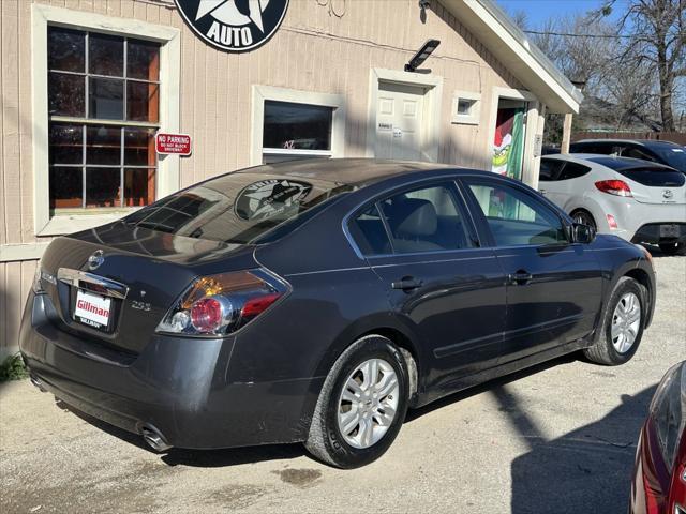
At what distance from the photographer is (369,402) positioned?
153 inches

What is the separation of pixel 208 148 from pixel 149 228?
2.64 m

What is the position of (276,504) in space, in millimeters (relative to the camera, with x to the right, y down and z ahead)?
(-322, 1194, 3545)

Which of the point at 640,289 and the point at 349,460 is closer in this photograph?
the point at 349,460

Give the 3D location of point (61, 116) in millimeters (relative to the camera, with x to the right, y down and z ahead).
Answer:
(-2212, -1108, 5793)

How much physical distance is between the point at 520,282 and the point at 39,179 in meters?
3.64

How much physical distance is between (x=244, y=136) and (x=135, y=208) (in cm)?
124

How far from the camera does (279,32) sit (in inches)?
276

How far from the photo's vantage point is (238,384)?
10.9 feet

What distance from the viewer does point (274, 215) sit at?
13.0 feet

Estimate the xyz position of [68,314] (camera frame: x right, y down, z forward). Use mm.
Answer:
(-1407, 294, 3771)

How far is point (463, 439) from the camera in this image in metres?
4.36

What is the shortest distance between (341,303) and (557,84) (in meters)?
7.17

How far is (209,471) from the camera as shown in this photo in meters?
3.90

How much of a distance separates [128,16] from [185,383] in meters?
3.84

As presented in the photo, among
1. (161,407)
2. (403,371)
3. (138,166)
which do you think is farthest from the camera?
(138,166)

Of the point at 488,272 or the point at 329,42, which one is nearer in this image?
the point at 488,272

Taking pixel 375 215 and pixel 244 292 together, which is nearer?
pixel 244 292

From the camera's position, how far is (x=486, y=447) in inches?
168

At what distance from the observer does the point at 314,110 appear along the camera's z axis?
7566 millimetres

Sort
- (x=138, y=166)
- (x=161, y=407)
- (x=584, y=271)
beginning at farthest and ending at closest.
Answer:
(x=138, y=166)
(x=584, y=271)
(x=161, y=407)

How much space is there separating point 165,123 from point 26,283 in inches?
69.5

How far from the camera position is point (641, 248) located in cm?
594
